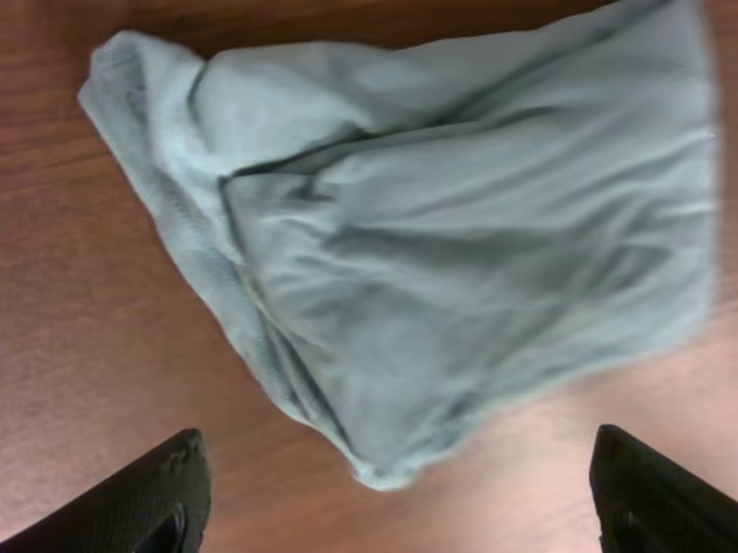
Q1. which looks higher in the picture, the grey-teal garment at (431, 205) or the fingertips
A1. The grey-teal garment at (431, 205).

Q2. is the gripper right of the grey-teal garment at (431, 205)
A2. Nope.

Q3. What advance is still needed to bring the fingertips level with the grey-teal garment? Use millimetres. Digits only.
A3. 107

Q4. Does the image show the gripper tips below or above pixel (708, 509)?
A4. Above.

